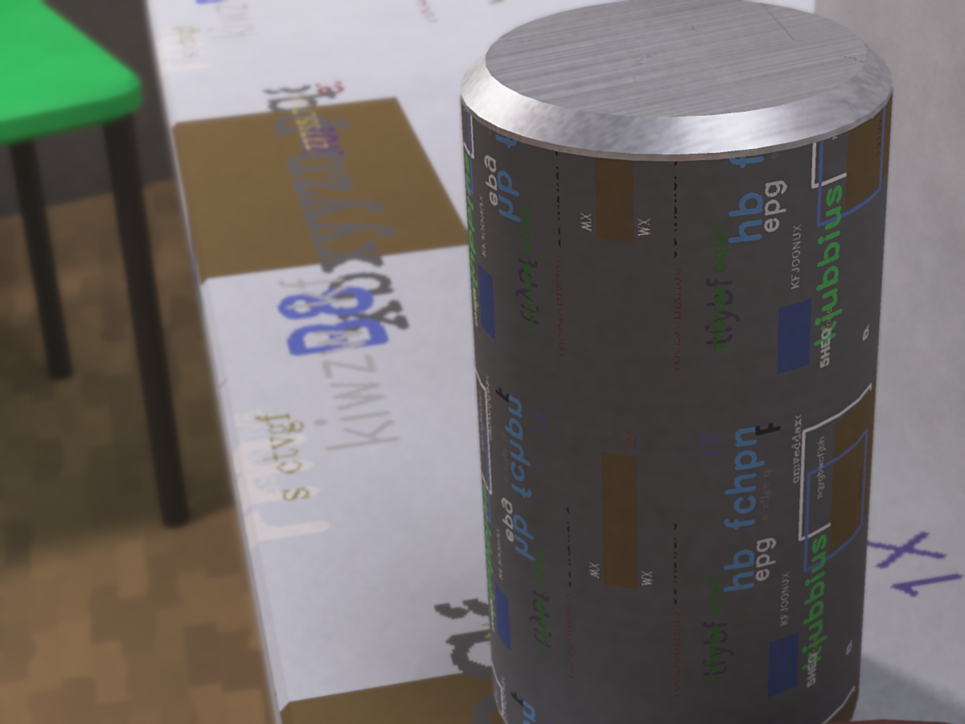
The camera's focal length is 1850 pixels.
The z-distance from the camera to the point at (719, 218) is 260 millimetres.
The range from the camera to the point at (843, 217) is 269 millimetres.
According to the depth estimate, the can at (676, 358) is 270 millimetres from the camera.
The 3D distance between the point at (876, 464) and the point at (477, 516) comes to 89 millimetres.
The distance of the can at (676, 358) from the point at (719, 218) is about 23 millimetres.
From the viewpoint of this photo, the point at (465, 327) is 478 millimetres away.
